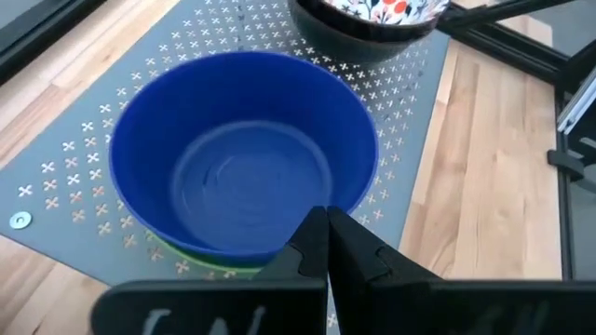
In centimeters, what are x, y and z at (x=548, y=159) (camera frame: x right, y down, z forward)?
(39.8, -1.8, 47.9)

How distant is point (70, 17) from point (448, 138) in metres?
0.552

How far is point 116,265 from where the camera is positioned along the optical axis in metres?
0.159

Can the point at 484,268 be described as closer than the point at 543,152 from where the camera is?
Yes

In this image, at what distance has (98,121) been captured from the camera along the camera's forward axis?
189 mm

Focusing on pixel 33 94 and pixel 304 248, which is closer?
pixel 304 248

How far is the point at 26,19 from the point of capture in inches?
14.71

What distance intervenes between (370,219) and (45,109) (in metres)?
0.379

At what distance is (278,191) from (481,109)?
1.517 ft

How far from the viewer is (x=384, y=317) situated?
53mm

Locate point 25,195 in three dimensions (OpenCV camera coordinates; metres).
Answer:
(-0.151, 0.014, 0.163)

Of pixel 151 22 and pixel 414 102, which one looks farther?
pixel 151 22

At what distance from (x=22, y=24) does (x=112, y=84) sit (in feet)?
0.974

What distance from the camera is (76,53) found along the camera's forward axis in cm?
38.0

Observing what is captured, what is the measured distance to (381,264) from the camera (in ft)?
0.213

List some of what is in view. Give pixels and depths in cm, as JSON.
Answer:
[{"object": "matt grey perforated metal tray", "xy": [79, 154], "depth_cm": 17.9}]

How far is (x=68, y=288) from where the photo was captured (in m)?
0.276

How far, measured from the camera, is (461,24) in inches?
21.24
